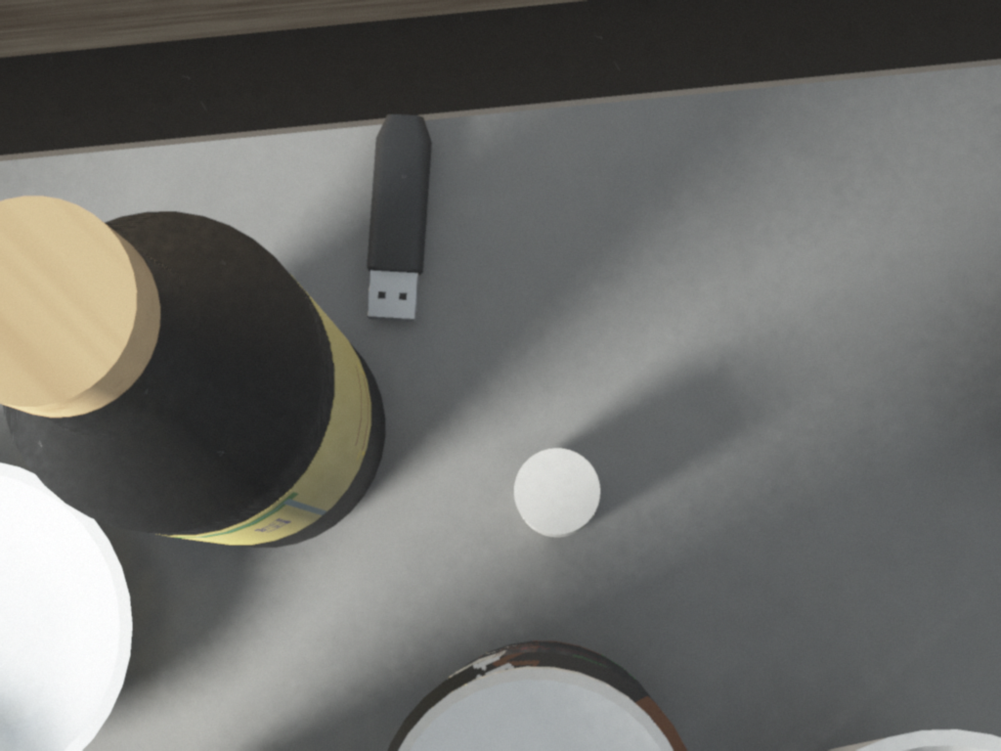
Prompt: Find the distance between the bottle @ (179,377) and the camera.
Response: Approximately 33.0 centimeters.

Prompt: Pick the farther one: point (411,190) or point (291,348).
Response: Point (411,190) is farther.

Prompt: What's the z-distance of the plug @ (398,217) from the camera?
Response: Somewhere near 51.7 centimeters.

Prompt: the depth at the cap @ (557,492)?
Response: Its depth is about 48.9 centimeters.

Prompt: Need depth of point (509,694) from the camera.
Response: 39.3 centimeters.

Prompt: Calculate the distance from point (9,131) to the cap @ (557,492).
Response: I'd say 80.8 centimeters.

